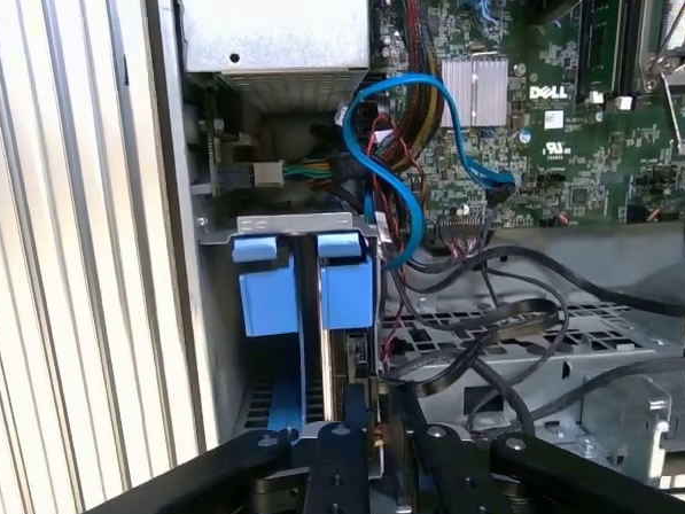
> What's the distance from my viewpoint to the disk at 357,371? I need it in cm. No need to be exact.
19 cm
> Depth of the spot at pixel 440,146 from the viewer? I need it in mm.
305 mm
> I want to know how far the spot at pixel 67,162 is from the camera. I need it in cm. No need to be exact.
30 cm
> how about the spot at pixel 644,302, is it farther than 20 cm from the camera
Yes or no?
yes
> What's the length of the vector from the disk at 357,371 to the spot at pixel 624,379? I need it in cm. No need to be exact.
14 cm
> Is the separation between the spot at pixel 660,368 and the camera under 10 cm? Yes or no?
no
